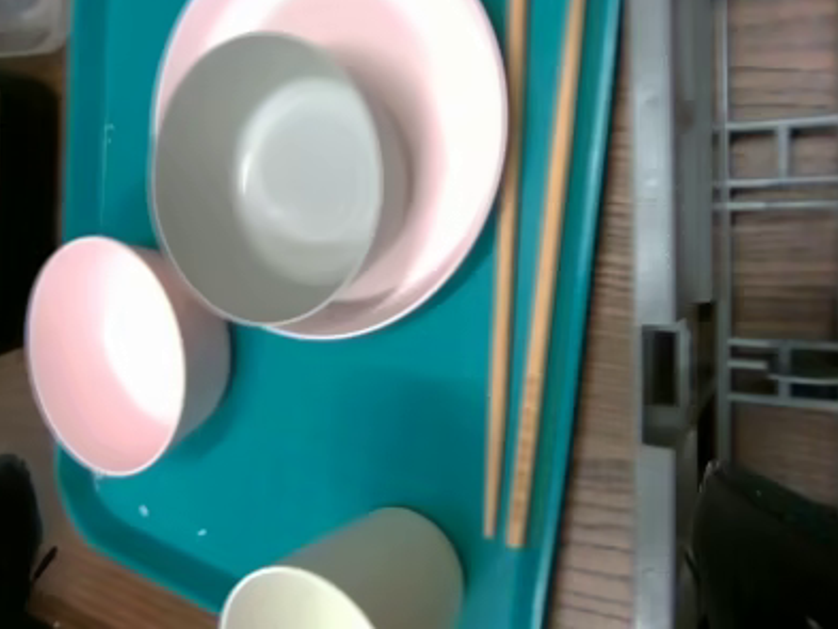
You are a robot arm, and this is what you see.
[request] Does dragging the deeper bowl at x=276, y=163 leftward take it away from the middle of the image?
[reply] yes
[request] In a list sorted by decreasing x-coordinate, would an object exactly at the image centre come before or after the deeper bowl at x=276, y=163?
[reply] before
